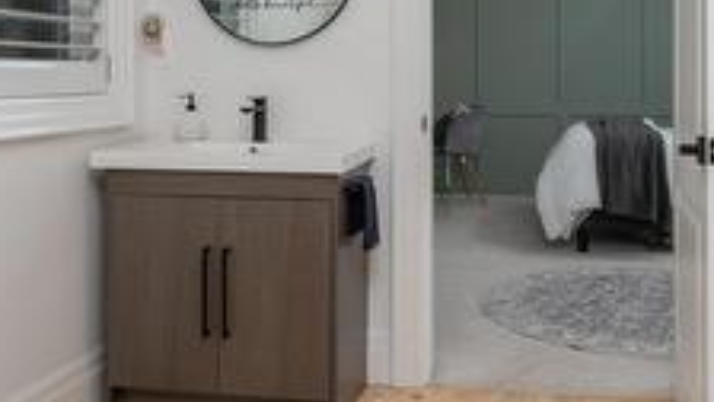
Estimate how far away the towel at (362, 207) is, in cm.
277.3
